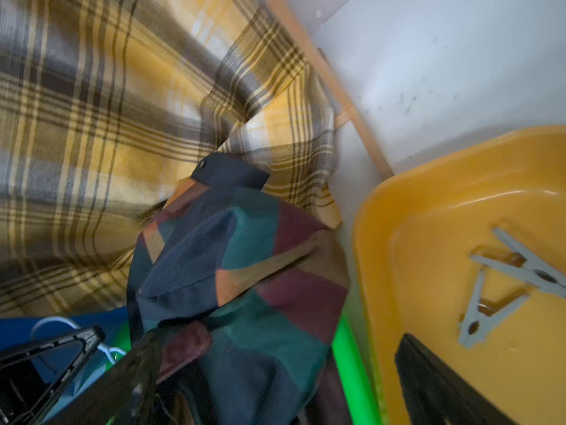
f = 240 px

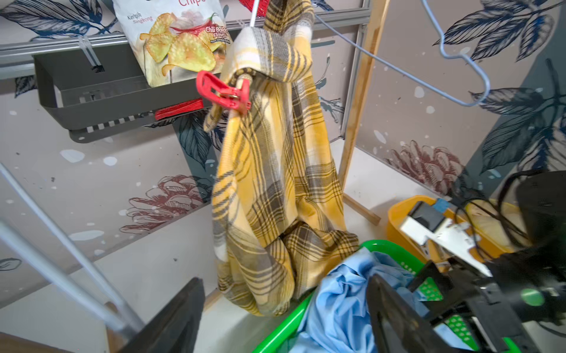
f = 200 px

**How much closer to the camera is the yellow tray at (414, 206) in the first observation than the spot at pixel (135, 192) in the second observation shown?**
29.7 centimeters

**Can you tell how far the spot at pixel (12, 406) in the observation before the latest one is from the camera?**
approximately 18.4 centimeters

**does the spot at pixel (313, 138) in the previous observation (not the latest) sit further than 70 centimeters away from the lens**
no

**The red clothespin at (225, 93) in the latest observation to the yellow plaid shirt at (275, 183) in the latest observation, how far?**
approximately 16.5 centimeters

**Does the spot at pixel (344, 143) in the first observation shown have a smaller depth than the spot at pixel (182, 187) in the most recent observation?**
yes

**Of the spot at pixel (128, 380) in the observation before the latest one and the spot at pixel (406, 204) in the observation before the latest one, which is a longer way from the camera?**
the spot at pixel (406, 204) in the observation before the latest one

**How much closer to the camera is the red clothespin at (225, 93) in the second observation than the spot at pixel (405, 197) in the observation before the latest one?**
9.0 centimeters

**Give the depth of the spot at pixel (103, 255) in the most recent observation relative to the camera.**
approximately 53.1 centimeters

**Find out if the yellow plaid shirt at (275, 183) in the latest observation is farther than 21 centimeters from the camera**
yes

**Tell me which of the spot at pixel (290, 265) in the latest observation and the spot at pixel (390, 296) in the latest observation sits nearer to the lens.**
the spot at pixel (390, 296) in the latest observation

